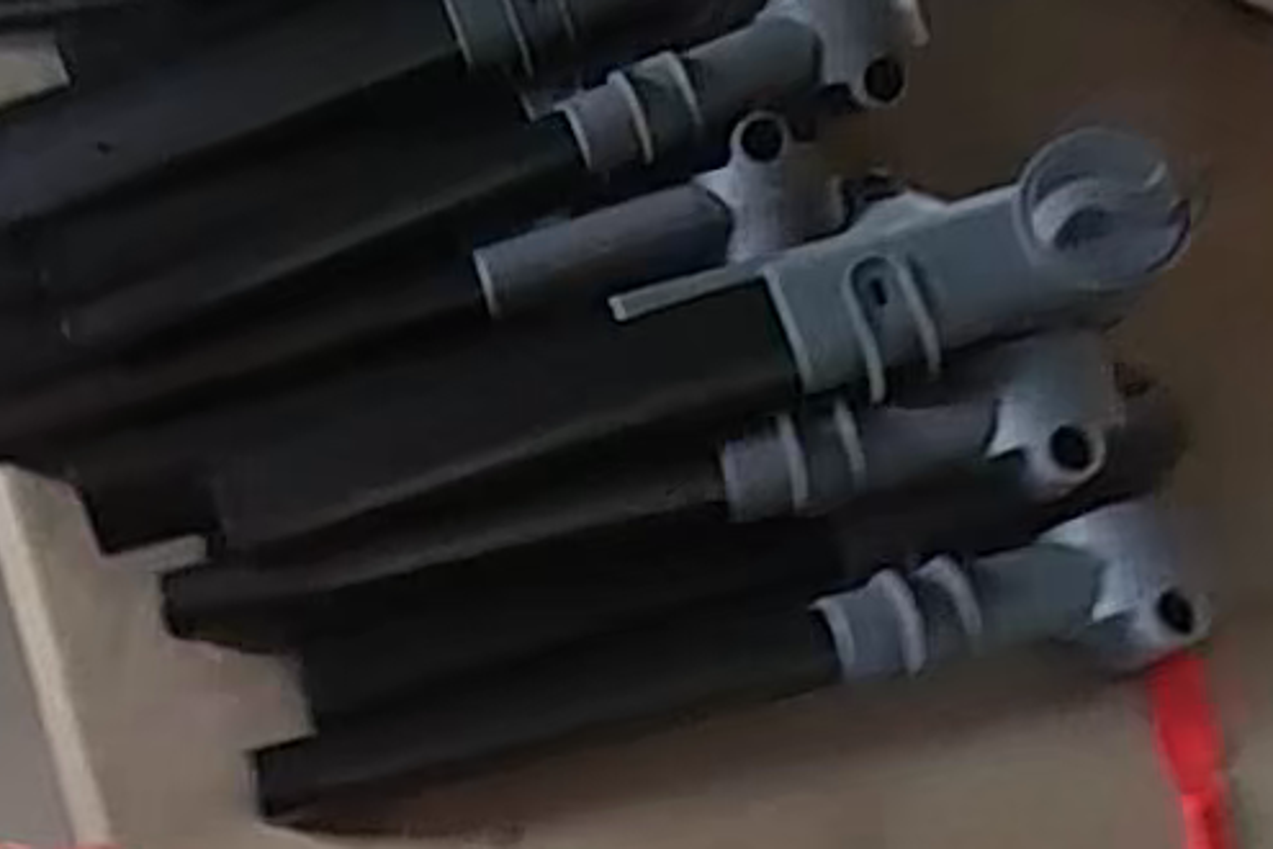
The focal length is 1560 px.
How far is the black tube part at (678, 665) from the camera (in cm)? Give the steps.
Endpoints: (260, 810), (1185, 575)
Real size ≈ 38.0 cm
Size in the image = sqrt((1185 - 260)^2 + (810 - 575)^2) = 954 px
Distance = focal length * real size / size in the image = 1560 * 38.0 / 954 = 62.1 cm
